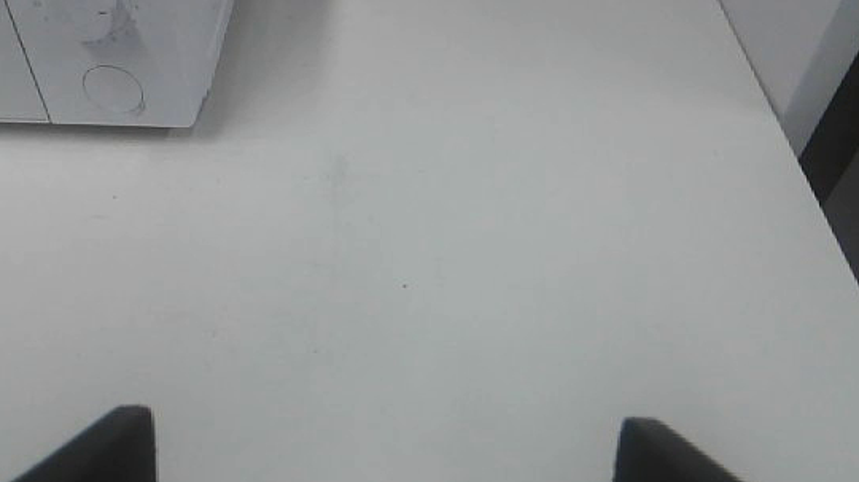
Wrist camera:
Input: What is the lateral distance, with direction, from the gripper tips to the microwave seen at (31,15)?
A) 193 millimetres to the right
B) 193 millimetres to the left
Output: B)
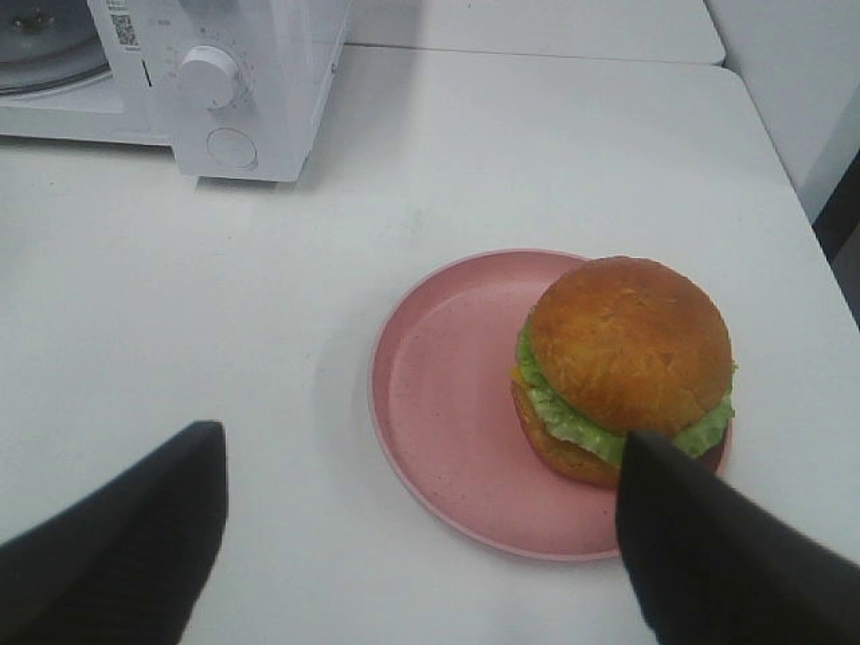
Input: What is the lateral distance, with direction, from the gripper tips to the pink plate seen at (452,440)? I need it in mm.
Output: 17 millimetres to the right
